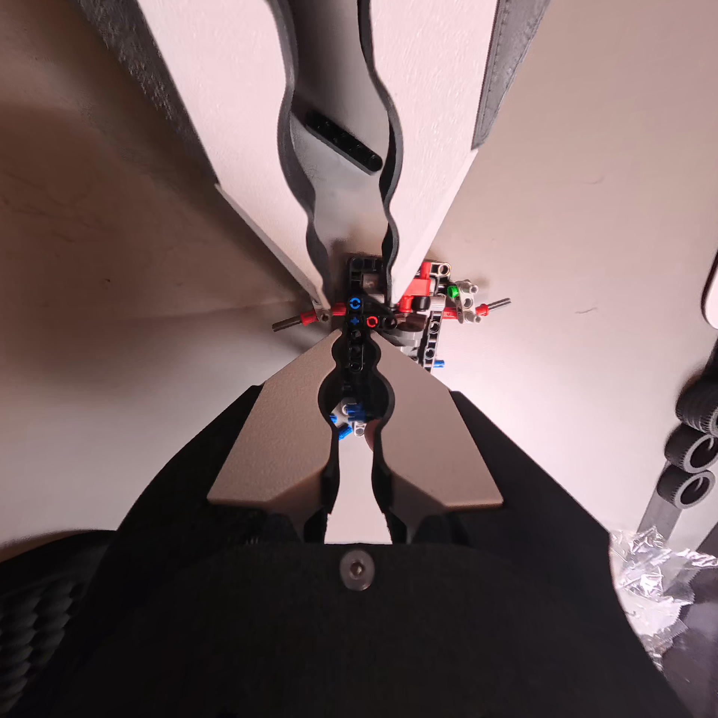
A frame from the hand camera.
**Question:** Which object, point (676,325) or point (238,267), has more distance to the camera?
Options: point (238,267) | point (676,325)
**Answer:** point (676,325)

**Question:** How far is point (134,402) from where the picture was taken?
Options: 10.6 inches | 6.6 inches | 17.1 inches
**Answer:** 6.6 inches

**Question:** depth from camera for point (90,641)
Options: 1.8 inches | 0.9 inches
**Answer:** 1.8 inches

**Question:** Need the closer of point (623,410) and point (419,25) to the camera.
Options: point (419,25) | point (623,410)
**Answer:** point (419,25)

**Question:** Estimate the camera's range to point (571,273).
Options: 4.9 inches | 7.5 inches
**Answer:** 7.5 inches

